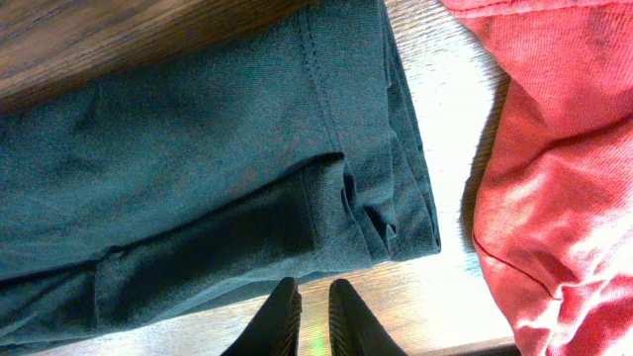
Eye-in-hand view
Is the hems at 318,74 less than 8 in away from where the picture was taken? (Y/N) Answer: Y.
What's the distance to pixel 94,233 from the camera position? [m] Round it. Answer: 0.17 m or so.
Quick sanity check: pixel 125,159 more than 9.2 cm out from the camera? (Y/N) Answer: Y.
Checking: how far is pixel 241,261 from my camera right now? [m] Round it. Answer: Depth: 0.16 m.
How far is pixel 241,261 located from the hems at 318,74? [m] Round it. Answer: Straight line: 0.10 m.
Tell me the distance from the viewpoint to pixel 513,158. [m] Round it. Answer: 0.14 m or so.
